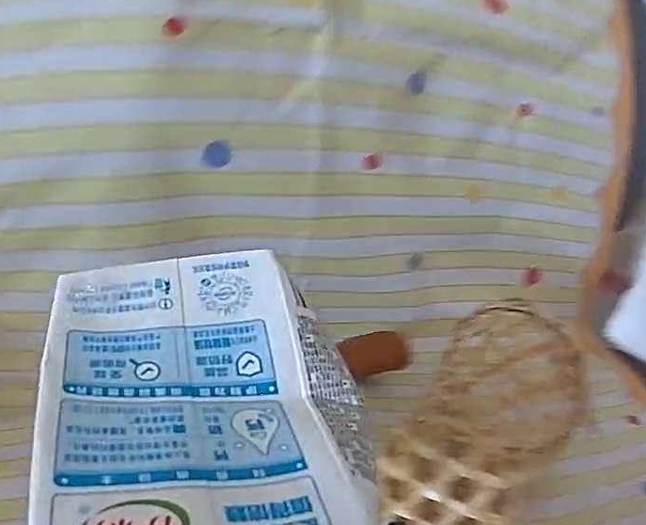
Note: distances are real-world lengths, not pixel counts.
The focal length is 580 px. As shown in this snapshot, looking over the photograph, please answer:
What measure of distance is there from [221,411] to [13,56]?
8.55 inches

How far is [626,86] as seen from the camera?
431 millimetres

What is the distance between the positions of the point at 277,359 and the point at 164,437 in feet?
0.12

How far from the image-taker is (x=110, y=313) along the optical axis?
0.14 m

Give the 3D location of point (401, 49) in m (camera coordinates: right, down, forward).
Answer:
(0.051, -0.131, 0.336)

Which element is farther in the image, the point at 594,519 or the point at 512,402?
the point at 594,519

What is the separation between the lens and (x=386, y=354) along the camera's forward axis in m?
0.34

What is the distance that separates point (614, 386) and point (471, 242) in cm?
16.6

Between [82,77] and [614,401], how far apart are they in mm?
415

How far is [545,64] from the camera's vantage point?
39.4 cm

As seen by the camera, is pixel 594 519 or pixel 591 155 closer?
pixel 594 519

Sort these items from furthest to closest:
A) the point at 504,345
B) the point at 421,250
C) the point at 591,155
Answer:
the point at 591,155 → the point at 421,250 → the point at 504,345

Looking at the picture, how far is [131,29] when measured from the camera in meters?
0.26

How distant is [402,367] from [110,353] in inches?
9.76

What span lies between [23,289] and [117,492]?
0.23 m

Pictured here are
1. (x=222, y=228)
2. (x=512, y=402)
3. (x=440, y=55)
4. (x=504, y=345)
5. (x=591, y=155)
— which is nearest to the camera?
(x=512, y=402)

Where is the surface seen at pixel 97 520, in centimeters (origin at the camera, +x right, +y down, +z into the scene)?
(-3.9, 4.5, 8.9)

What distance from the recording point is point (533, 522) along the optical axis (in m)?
0.27

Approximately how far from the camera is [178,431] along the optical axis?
11.3 centimetres

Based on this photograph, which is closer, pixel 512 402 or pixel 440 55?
pixel 512 402

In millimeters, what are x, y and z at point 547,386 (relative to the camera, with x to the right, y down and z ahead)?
(116, 56, 275)

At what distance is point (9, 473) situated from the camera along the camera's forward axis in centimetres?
23.7

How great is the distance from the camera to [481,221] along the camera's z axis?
411 millimetres
